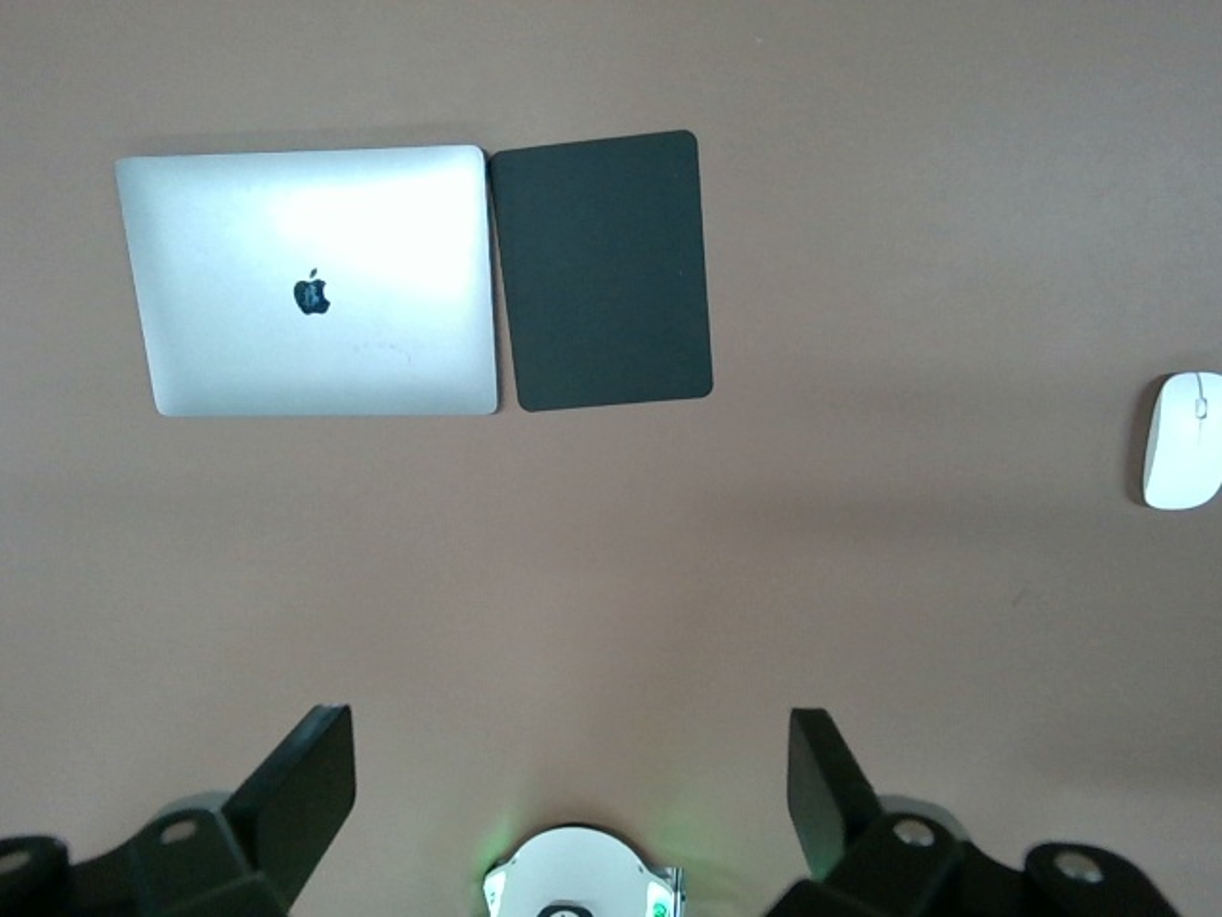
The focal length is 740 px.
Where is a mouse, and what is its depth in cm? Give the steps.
Position in the image: (1182, 440)
Opposite edges: (1181, 373), (1181, 509)
Apparent size = 509 − 373 = 136 px
Real size ≈ 11.1 cm
Depth = focal length × real size / apparent size = 740 × 11.1 / 136 = 60.4 cm
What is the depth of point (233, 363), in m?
0.629
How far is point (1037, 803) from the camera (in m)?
0.690
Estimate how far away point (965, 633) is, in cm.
65.4
